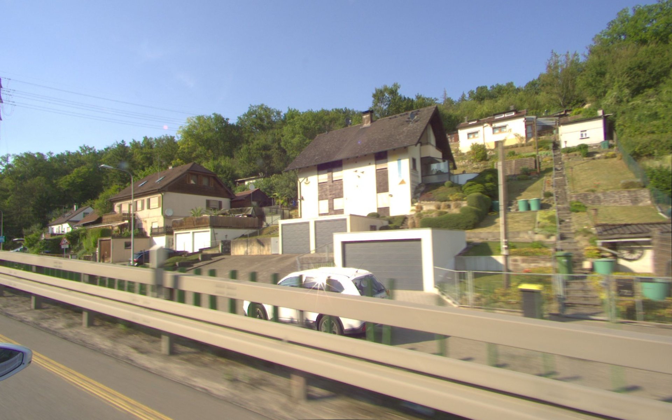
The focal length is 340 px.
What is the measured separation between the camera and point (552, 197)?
27.6 metres

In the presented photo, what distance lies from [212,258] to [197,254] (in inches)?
74.6

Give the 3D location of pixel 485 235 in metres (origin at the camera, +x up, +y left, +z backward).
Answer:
(-1.08, -9.02, -20.83)

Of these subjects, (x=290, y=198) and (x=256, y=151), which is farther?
(x=256, y=151)

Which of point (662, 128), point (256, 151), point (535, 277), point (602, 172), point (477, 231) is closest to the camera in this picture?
point (535, 277)

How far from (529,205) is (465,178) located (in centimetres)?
631

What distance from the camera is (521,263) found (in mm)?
15737

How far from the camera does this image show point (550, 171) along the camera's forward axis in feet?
119

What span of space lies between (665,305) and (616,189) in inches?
854

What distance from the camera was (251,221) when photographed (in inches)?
1384

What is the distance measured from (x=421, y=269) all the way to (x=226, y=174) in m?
56.3

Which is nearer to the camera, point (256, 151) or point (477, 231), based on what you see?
point (477, 231)

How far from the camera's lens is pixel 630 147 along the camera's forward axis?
32254 millimetres

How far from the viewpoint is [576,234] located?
61.7 ft

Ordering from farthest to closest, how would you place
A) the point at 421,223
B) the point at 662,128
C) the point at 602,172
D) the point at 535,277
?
the point at 662,128 → the point at 602,172 → the point at 421,223 → the point at 535,277

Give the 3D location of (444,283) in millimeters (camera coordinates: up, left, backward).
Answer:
(-2543, -4233, -13492)

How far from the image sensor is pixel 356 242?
1681 centimetres

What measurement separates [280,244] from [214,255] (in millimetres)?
6606

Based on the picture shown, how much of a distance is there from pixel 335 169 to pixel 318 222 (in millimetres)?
10831

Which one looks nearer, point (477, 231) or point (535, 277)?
point (535, 277)

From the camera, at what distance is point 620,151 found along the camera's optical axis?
1431 inches

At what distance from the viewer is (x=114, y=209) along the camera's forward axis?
155 ft

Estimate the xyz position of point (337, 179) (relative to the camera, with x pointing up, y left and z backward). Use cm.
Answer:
(337, -13, -3287)
